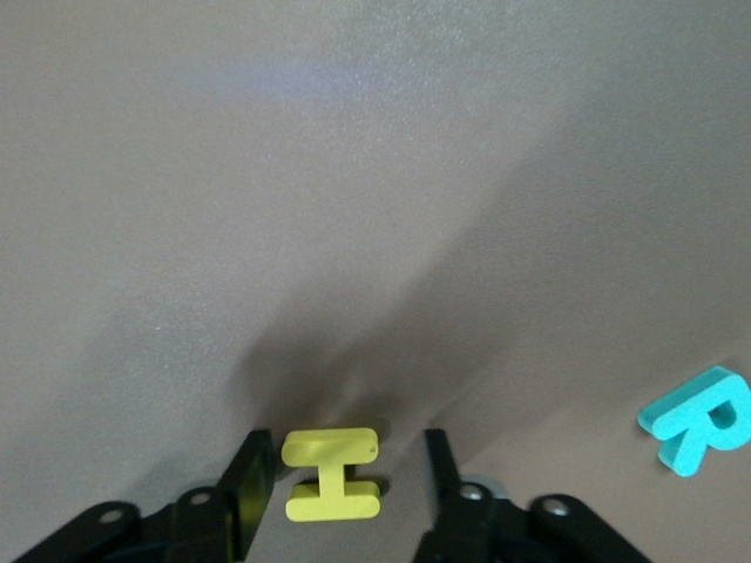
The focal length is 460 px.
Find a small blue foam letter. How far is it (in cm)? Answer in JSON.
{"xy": [705, 413], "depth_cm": 14.9}
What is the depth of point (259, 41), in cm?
13.2
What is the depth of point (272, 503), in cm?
16.0
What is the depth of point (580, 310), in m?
0.15
